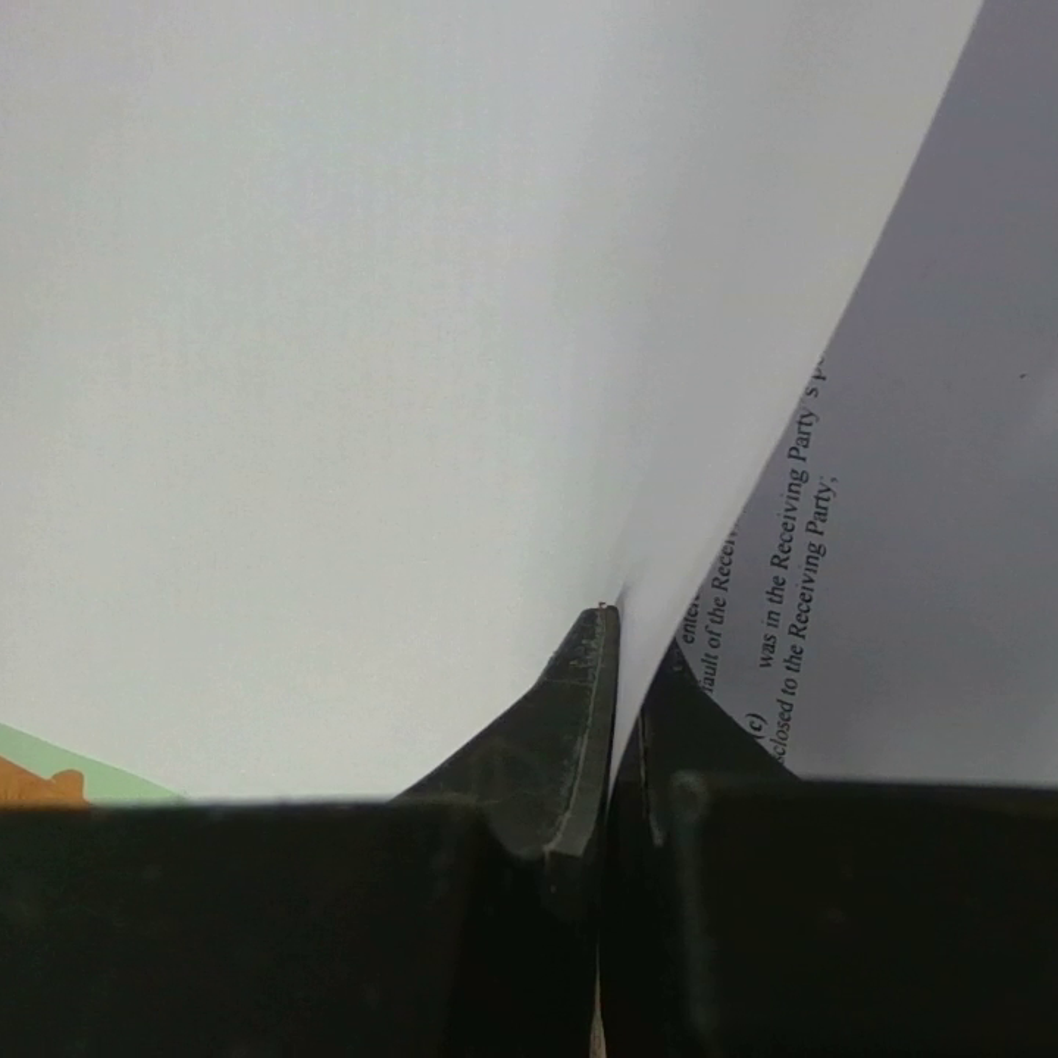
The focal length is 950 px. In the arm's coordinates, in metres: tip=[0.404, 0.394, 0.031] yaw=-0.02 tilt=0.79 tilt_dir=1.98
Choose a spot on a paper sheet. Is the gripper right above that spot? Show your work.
Paper sheet: at (952, 619)
Where the gripper would land: (630, 622)
Error right in the picture ≈ 0.050 m
Error up in the picture ≈ 0.006 m
Picture right, in the arm's axes = (cos(yaw), sin(yaw)) = (cos(-0.02), sin(-0.02)) = (1.000, -0.020)
Picture up, in the arm's axes = (-sin(yaw), cos(yaw)) = (0.020, 1.000)
Move = error right × picture right + error up × picture up = 0.050 × (1.000, -0.020) + 0.006 × (0.020, 1.000) = (0.050, 0.005) m
New position = tip + move = (0.404, 0.394) + (0.050, 0.005) = (0.454, 0.399) m
Length of the move = √(0.050² + 0.005²) = 0.050 m
Lined up (within 0.02 m)? 0.050 ≥ 0.02, so no
